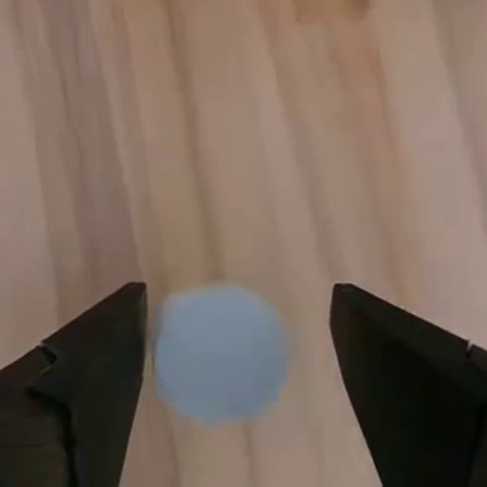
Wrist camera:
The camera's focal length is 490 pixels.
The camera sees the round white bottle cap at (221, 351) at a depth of 95 millimeters.
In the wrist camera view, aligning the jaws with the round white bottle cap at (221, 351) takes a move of 6 millimeters left and 2 millimeters down.
